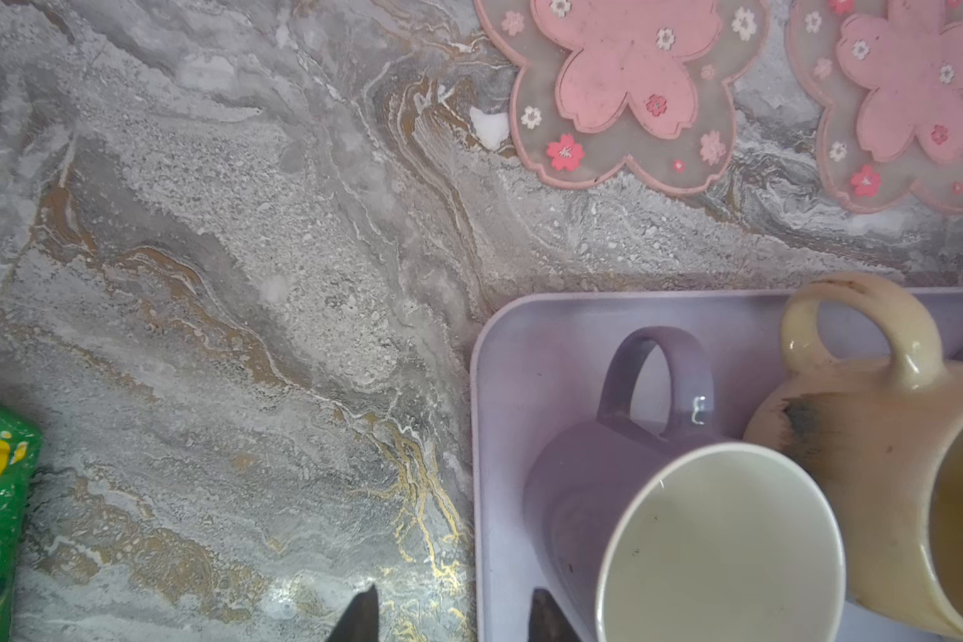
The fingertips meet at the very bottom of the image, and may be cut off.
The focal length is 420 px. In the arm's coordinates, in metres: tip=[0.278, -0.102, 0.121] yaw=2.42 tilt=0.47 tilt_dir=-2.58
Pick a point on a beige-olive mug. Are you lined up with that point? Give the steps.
Beige-olive mug: at (926, 441)
Where the gripper would land: (417, 478)
Gap right in the picture ≈ 0.164 m
Gap up in the picture ≈ 0.027 m
Picture right, in the arm's axes = (cos(yaw), sin(yaw)) = (cos(2.42), sin(2.42)) = (-0.751, 0.661)
Picture up, in the arm's axes = (-sin(yaw), cos(yaw)) = (-0.661, -0.751)
Move = gap right × picture right + gap up × picture up = 0.164 × (-0.751, 0.661) + 0.027 × (-0.661, -0.751) = (-0.141, 0.088) m
Target = tip + move = (0.278, -0.102) + (-0.141, 0.088) = (0.137, -0.014) m
Length of the move = √((-0.141)² + 0.088²) = 0.166 m
Lined up (within 0.02 m)? 0.166 ≥ 0.02, so no
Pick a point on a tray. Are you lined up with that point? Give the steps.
Tray: at (549, 341)
Where the gripper would land: (417, 478)
Gap right in the picture ≈ 0.065 m
Gap up in the picture ≈ 0.062 m
Picture right, in the arm's axes = (cos(yaw), sin(yaw)) = (cos(2.42), sin(2.42)) = (-0.751, 0.661)
Picture up, in the arm's axes = (-sin(yaw), cos(yaw)) = (-0.661, -0.751)
Move = gap right × picture right + gap up × picture up = 0.065 × (-0.751, 0.661) + 0.062 × (-0.661, -0.751) = (-0.090, -0.004) m
Target = tip + move = (0.278, -0.102) + (-0.090, -0.004) = (0.188, -0.106) m
Length of the move = √((-0.090)² + (-0.004)²) = 0.090 m
Lined up (within 0.02 m)? 0.090 ≥ 0.02, so no
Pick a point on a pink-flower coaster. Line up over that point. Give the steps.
Pink-flower coaster: at (913, 69)
Where the gripper would land: (417, 478)
Gap right in the picture ≈ 0.276 m
Gap up in the picture ≈ 0.204 m
Picture right, in the arm's axes = (cos(yaw), sin(yaw)) = (cos(2.42), sin(2.42)) = (-0.751, 0.661)
Picture up, in the arm's axes = (-sin(yaw), cos(yaw)) = (-0.661, -0.751)
Move = gap right × picture right + gap up × picture up = 0.276 × (-0.751, 0.661) + 0.204 × (-0.661, -0.751) = (-0.342, 0.029) m
Target = tip + move = (0.278, -0.102) + (-0.342, 0.029) = (-0.064, -0.073) m
Length of the move = √((-0.342)² + 0.029²) = 0.343 m
Lined up to begin with (within 0.02 m)? 0.343 ≥ 0.02, so no
